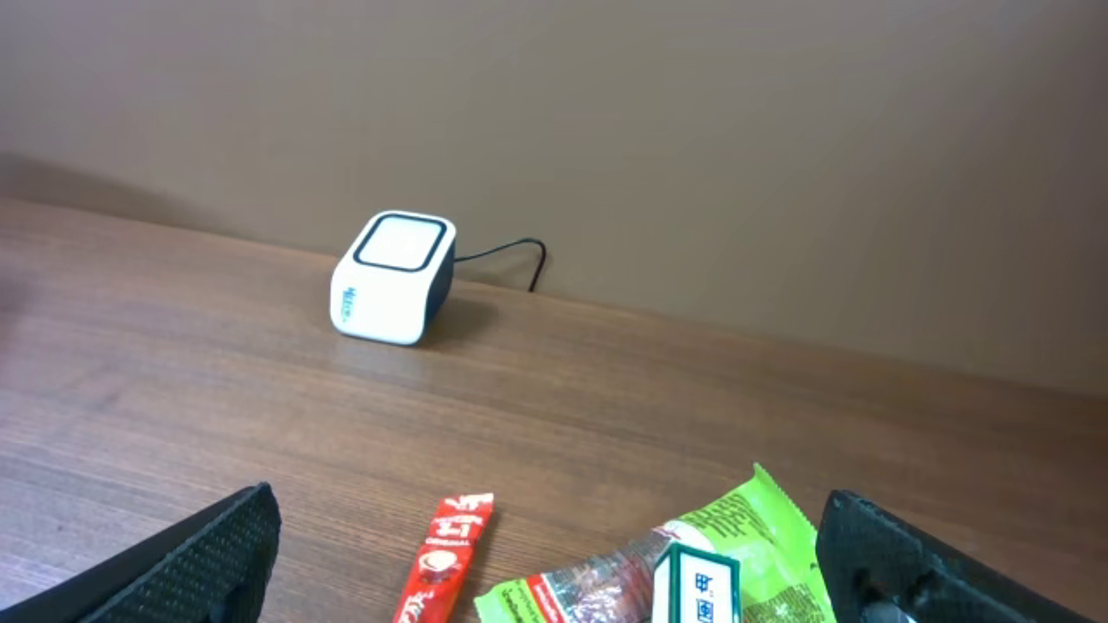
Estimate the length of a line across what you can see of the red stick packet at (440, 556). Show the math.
Actual span: about 2.8 cm
Endpoints: (419, 548), (466, 568)
Span in pixels = sqrt((466 - 419)^2 + (568 - 548)^2) = 51 px
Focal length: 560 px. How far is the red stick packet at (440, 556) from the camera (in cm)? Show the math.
Distance = focal length * actual span / span in pixels = 560 * 2.8 / 51 = 30.7 cm
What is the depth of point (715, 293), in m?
0.608
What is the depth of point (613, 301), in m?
0.638
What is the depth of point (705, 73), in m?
0.520
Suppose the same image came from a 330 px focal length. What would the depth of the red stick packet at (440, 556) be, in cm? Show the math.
Distance = focal length * actual span / span in pixels = 330 * 2.8 / 51 = 18.1 cm
